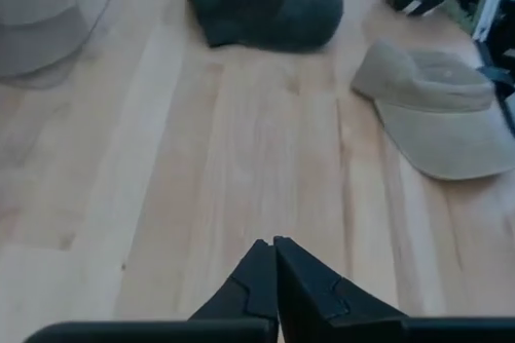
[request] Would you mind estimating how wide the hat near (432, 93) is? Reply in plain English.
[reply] I'd estimate 18.4 cm.
